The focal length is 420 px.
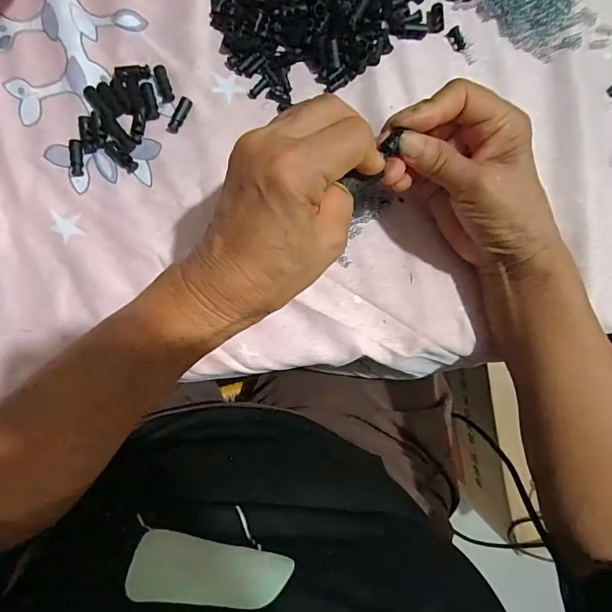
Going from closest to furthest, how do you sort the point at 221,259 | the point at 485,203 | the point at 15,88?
the point at 221,259 → the point at 485,203 → the point at 15,88

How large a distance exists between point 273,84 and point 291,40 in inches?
1.29

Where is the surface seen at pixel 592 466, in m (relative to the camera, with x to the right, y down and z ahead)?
(0.179, 0.100, 0.266)

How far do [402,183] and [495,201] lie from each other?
56 millimetres

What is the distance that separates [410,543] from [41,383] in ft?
0.803

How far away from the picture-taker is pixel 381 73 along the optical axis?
32.1 cm

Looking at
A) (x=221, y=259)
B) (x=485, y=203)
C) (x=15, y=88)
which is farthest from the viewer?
(x=15, y=88)

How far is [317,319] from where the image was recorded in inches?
12.26

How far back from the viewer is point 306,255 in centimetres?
21.4

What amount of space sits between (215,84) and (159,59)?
0.044 m

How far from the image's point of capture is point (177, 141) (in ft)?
1.032

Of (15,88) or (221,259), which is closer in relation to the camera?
(221,259)

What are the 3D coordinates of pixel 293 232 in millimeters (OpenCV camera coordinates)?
(-6, -35, 202)

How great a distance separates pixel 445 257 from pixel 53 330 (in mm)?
291

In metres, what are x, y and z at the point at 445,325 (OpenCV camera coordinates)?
(0.104, 0.015, 0.317)

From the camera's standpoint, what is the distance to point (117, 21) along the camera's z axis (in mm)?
314

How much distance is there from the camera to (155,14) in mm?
316

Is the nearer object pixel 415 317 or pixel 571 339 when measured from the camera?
pixel 571 339

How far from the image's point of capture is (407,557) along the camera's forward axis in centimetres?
26.2

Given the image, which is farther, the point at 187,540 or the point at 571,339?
the point at 571,339

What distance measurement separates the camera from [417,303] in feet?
1.044

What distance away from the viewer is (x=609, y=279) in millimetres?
324

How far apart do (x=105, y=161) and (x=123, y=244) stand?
0.062m
